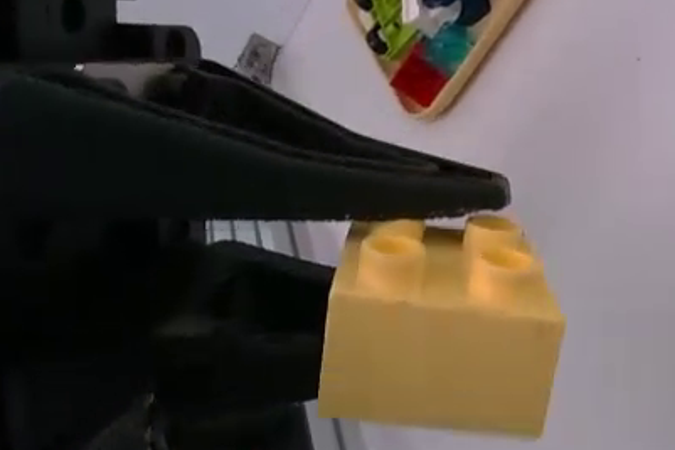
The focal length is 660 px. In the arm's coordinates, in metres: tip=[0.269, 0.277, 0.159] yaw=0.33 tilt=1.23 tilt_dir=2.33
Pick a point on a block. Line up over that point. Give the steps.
Block: pixel (443, 353)
Spot straight below the gripper: (432, 425)
Offset right in the image ≈ 0.008 m
Offset up in the image ≈ 0.008 m
Image right, in the arm's axes = (cos(yaw), sin(yaw)) = (cos(0.33), sin(0.33)) = (0.946, 0.324)
Image up, in the arm's axes = (-sin(yaw), cos(yaw)) = (-0.324, 0.946)
Move = offset right × image right + offset up × image up = 0.008 × (0.946, 0.324) + 0.008 × (-0.324, 0.946) = (0.005, 0.010) m
New position = tip + move = (0.269, 0.277) + (0.005, 0.010) = (0.274, 0.287) m
Length of the move = √(0.005² + 0.010²) = 0.011 m
Lined up already (within 0.02 m)? 0.011 < 0.02, so yes
